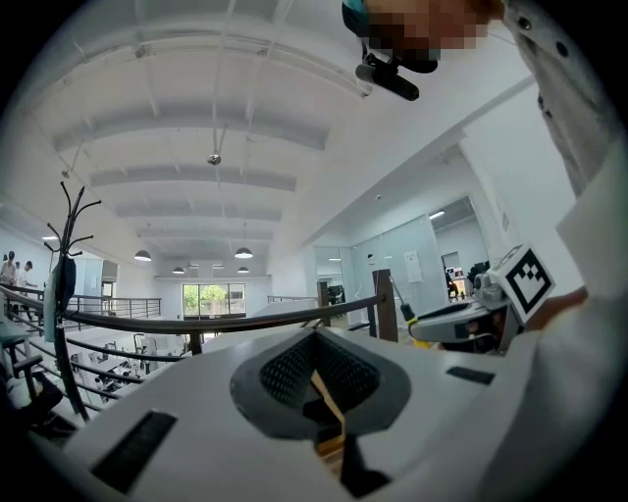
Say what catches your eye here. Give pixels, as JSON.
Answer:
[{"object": "coat rack", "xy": [67, 235]}, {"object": "screwdriver", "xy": [404, 310]}]

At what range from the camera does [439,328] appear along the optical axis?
13.8 centimetres

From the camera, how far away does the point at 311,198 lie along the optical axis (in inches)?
116.41

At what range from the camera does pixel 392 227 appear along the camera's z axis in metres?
3.401

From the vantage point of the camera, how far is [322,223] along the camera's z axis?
2540 millimetres

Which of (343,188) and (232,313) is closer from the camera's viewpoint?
(343,188)

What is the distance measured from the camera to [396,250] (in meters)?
3.341

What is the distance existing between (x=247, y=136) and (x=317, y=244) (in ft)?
10.429

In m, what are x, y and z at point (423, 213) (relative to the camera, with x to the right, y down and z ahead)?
(2.343, -0.820, 2.687)

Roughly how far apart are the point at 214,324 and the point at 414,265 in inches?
141.66

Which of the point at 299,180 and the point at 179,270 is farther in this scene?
the point at 179,270

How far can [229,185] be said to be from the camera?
3.352 meters

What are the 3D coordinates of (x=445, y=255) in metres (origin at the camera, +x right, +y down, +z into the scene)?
(5.162, 0.150, 4.648)

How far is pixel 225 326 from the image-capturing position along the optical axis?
770mm

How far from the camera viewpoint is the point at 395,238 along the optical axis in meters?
3.371

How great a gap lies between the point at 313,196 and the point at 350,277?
9.515 ft

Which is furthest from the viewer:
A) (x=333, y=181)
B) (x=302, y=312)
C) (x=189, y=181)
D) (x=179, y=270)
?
(x=179, y=270)

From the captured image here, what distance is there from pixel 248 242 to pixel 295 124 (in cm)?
510.0
